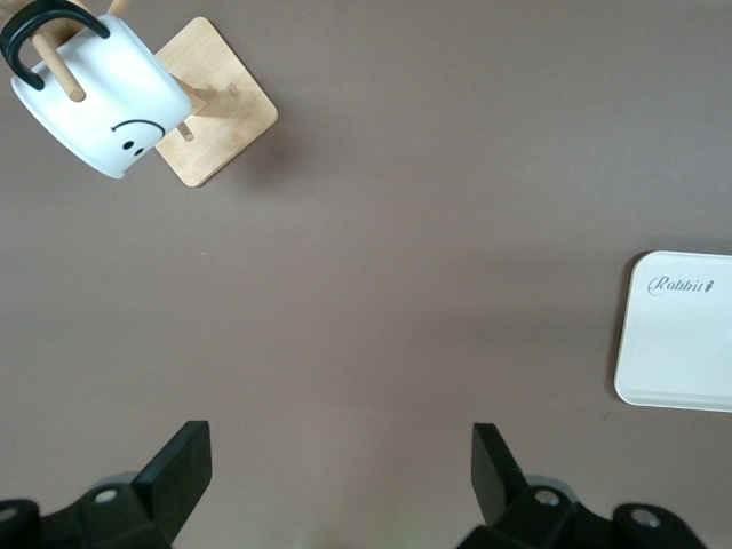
> Need depth of the spot at pixel 412,198 from the camera. (Unit: cm) Digits only.
60.3
> Could you tell me how far apart the spot at pixel 24,334 and the spot at pixel 412,198 really are in cm? Digits only.
60.3
> Does the camera see the spot at pixel 100,42 at a greater distance than the spot at pixel 577,416? (yes/no)
no
